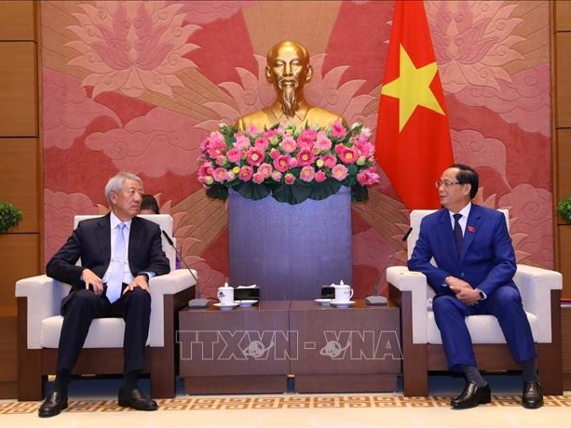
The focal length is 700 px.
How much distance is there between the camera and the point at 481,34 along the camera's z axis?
506 centimetres

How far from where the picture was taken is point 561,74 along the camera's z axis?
4909 millimetres

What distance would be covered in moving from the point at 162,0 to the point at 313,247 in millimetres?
2324

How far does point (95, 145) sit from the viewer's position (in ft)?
16.8

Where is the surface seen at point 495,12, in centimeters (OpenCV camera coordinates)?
(153, -147, 506)

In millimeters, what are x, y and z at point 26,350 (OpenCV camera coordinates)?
(-1238, 652, 3331)

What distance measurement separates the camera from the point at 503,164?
199 inches

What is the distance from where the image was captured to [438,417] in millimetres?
2922

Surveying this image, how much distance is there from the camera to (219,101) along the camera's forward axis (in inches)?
202

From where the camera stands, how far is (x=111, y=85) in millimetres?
5130

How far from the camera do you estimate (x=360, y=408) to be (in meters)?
3.09

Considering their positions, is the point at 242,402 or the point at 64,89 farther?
the point at 64,89

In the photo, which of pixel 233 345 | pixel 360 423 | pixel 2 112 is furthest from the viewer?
pixel 2 112

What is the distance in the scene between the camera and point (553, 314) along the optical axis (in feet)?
10.7

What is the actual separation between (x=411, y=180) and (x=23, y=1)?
305cm

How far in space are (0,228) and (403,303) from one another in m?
2.26

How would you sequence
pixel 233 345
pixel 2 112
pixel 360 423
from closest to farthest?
pixel 360 423, pixel 233 345, pixel 2 112

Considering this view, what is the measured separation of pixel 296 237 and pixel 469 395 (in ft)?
4.77

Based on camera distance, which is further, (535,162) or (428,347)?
(535,162)

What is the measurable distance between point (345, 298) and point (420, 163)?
5.16 ft

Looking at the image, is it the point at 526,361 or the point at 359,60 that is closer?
the point at 526,361

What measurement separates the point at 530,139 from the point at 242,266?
2.39 m

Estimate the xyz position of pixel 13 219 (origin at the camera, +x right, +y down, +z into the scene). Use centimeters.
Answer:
(-155, 3, 398)
